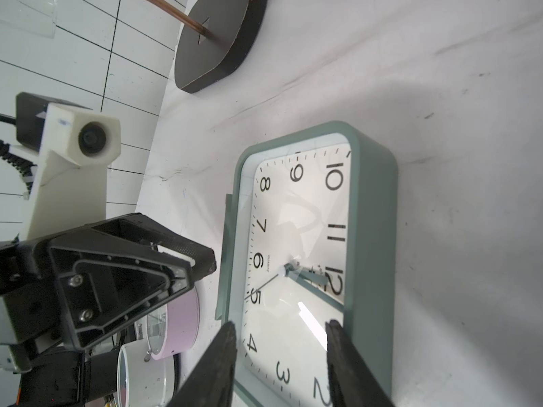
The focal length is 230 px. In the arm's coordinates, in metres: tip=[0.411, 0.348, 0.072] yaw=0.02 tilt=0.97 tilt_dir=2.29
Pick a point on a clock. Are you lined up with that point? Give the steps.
Clock: at (306, 270)
Going straight down, the gripper lands at: (319, 321)
Offset right in the image ~ -0.008 m
Offset up in the image ~ 0.022 m
Image right, in the arm's axes = (cos(yaw), sin(yaw)) = (cos(0.02), sin(0.02)) = (1.000, 0.020)
Image up, in the arm's axes = (-sin(yaw), cos(yaw)) = (-0.020, 1.000)
Move = offset right * image right + offset up * image up = -0.008 * (1.000, 0.020) + 0.022 * (-0.020, 1.000) = (-0.008, 0.022) m
Target = tip + move = (0.411, 0.348) + (-0.008, 0.022) = (0.403, 0.370) m
Distance to move = sqrt((-0.008)**2 + 0.022**2) = 0.023 m
Lined up (within 0.02 m)? 0.023 >= 0.02, so no
